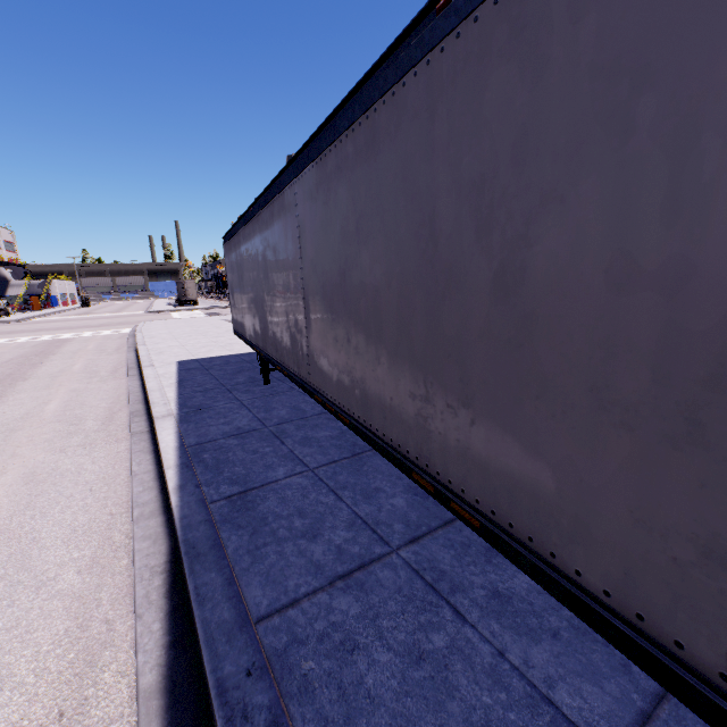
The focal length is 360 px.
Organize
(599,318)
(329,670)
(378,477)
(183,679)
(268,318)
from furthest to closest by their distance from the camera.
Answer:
(268,318) → (378,477) → (183,679) → (329,670) → (599,318)

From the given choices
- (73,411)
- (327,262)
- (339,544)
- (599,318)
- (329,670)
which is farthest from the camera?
(73,411)

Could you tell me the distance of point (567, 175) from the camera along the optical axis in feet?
4.51

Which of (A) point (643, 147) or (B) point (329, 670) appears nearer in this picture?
(A) point (643, 147)

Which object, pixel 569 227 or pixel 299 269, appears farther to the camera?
pixel 299 269

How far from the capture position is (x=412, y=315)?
2.42 meters

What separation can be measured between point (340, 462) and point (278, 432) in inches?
60.2

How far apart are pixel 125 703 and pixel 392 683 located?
1746mm

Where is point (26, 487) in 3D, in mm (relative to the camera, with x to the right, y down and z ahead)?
(-4658, 1720, 5027)

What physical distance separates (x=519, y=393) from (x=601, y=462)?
1.42ft

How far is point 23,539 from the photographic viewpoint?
398 centimetres

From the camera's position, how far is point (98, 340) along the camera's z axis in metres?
20.1

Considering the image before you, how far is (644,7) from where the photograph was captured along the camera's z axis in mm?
1099

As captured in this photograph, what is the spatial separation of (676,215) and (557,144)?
532 mm

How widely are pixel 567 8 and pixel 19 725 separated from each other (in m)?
4.63

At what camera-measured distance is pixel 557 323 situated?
4.91ft

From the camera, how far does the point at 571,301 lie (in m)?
1.43

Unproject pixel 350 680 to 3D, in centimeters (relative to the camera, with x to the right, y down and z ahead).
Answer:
(-8, 190, 218)

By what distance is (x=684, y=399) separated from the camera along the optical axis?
1143 mm

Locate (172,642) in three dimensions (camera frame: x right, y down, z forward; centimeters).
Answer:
(-140, 205, 267)

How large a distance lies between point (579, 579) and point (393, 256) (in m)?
2.07

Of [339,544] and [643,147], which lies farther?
[339,544]

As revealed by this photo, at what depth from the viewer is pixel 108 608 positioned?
306 centimetres
